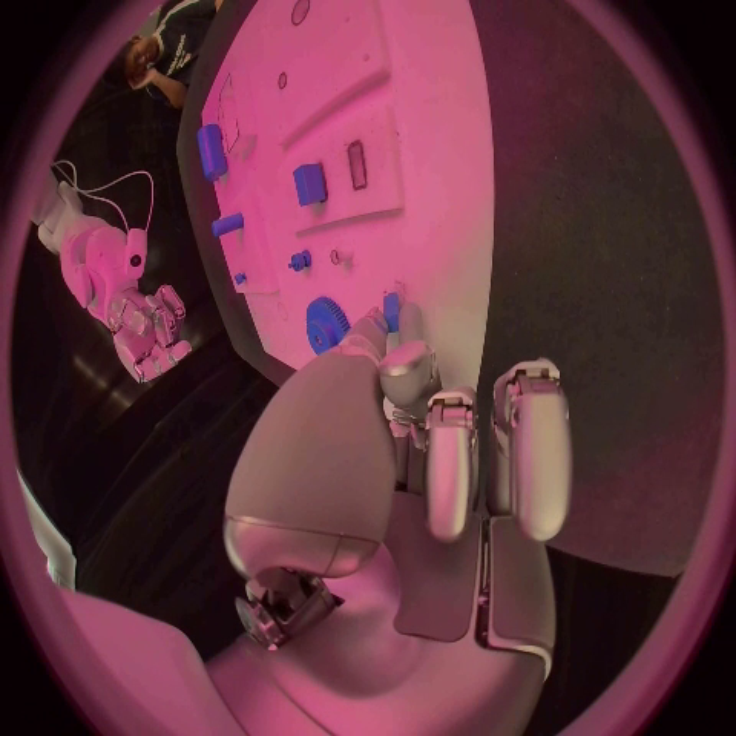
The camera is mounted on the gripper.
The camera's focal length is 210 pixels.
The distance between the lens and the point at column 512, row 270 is 9 cm.
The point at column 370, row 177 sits 11 cm from the camera.
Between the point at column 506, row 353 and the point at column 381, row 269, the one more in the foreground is the point at column 506, row 353.
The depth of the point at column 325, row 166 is 12 cm.
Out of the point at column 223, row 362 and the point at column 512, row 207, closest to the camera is the point at column 512, row 207.
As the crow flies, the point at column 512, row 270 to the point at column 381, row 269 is 9 cm.
